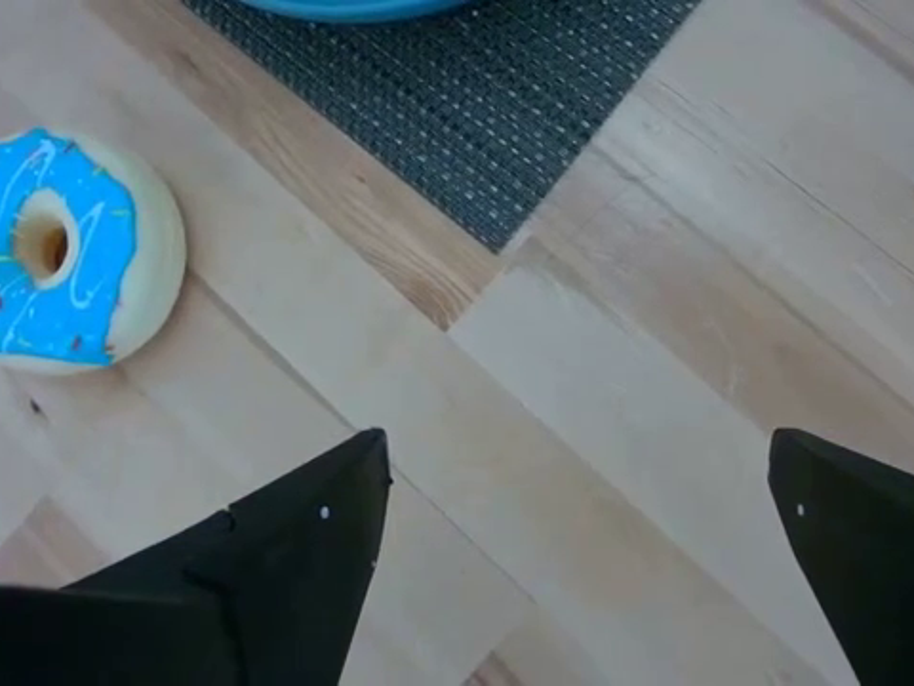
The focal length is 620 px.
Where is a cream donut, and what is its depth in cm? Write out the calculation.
Position in the image: (56, 235)
Opposite edges: (22, 368), (88, 137)
Size in pixels = √((88 − 22)² + (368 − 137)²) = 240 px
True size ≈ 7.7 cm
Depth = focal length × true size ÷ size in pixels = 620 × 7.7 ÷ 240 = 19.9 cm
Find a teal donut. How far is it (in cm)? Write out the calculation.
Position in the image: (14, 317)
Opposite edges: (6, 353), (53, 135)
Size in pixels = √((53 − 6)² + (353 − 135)²) = 223 px
True size ≈ 7.1 cm
Depth = focal length × true size ÷ size in pixels = 620 × 7.1 ÷ 223 = 19.7 cm
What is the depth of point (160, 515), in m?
0.21
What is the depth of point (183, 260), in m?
0.21
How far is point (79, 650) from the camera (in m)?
0.04
